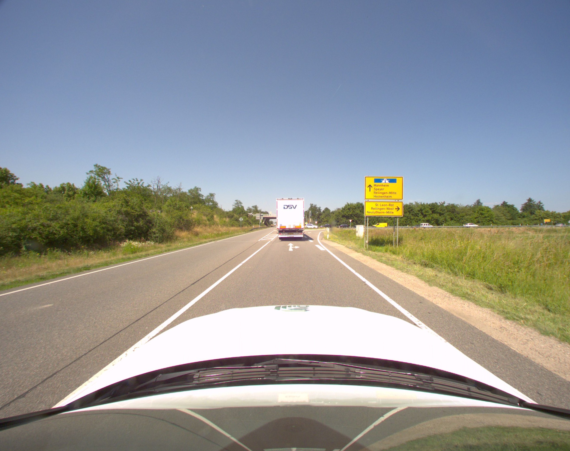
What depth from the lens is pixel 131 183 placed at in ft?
150

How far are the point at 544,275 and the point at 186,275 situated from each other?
976 centimetres

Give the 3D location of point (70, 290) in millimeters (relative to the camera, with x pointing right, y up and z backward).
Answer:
(-5372, -1594, -5235)

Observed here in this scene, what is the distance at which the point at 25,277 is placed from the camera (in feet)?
21.5

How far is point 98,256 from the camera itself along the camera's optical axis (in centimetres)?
1077

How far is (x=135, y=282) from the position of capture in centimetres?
592

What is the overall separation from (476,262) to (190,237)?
73.4ft

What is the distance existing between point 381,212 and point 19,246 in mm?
18604

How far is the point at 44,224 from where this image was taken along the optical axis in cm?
1085

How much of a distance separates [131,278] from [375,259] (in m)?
9.20

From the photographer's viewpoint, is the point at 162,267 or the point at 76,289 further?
the point at 162,267

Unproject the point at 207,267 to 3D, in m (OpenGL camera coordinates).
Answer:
(-3.06, -1.58, -7.98)

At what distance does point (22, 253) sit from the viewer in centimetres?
997

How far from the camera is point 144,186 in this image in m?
47.4

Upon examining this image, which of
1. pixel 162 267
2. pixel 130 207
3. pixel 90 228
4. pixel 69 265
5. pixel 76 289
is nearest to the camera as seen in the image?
pixel 76 289

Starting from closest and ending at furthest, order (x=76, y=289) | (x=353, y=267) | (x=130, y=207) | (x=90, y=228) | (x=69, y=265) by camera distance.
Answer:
1. (x=76, y=289)
2. (x=353, y=267)
3. (x=69, y=265)
4. (x=90, y=228)
5. (x=130, y=207)

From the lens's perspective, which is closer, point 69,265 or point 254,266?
point 254,266

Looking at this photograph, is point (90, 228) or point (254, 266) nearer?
point (254, 266)

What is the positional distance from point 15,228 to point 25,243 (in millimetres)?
753

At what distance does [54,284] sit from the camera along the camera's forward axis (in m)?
5.79

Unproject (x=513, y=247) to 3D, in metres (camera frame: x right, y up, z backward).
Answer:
(6.76, -0.69, -6.42)

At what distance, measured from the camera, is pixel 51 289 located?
17.5ft

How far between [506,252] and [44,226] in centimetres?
2005
